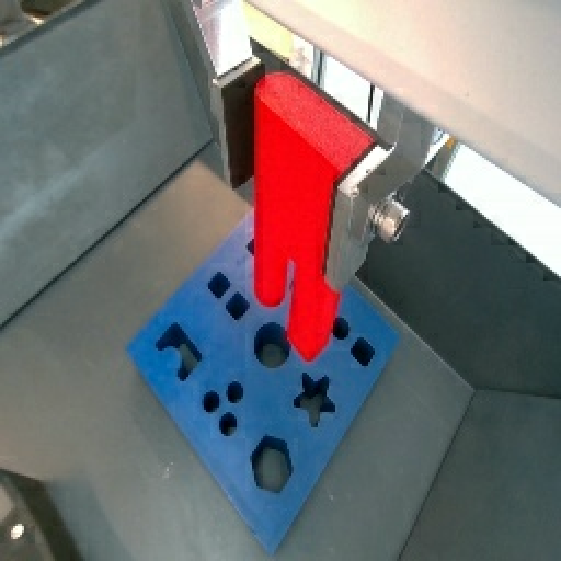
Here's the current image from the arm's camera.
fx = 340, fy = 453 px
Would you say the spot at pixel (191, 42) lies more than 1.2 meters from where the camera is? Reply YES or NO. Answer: NO
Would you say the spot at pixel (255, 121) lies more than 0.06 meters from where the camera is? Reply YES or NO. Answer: YES
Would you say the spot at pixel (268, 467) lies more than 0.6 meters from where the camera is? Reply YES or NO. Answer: NO
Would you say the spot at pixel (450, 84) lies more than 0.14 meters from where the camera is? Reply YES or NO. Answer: NO
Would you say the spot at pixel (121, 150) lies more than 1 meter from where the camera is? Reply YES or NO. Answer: NO
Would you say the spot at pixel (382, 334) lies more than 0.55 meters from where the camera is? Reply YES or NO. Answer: NO
